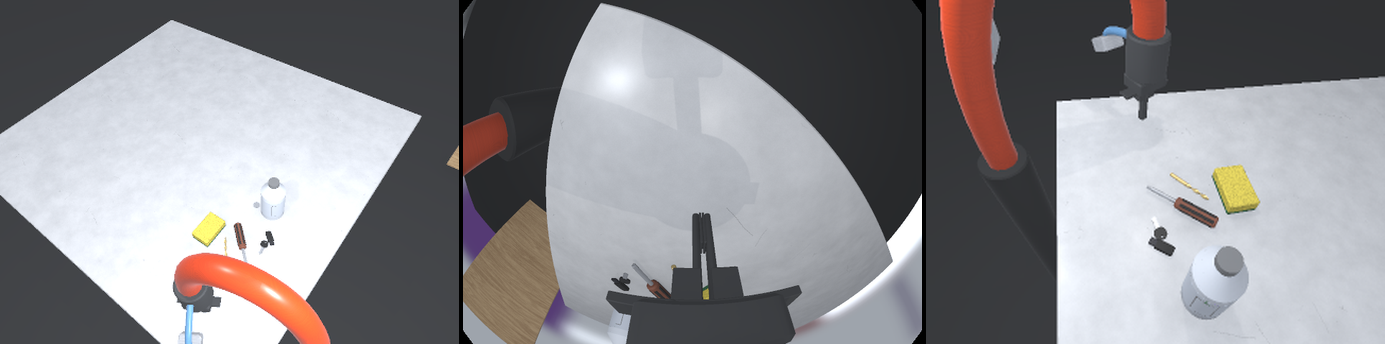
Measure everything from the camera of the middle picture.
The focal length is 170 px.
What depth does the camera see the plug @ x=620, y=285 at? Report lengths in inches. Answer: 10.2 inches.
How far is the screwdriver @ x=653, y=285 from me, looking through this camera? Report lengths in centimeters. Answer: 23.8 centimeters.
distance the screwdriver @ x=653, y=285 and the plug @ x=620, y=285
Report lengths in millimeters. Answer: 80 millimeters.
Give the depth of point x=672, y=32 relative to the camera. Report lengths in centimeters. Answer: 10.5 centimeters.
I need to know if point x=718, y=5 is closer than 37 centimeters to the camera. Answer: Nope.
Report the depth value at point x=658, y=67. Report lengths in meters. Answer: 0.118 meters.
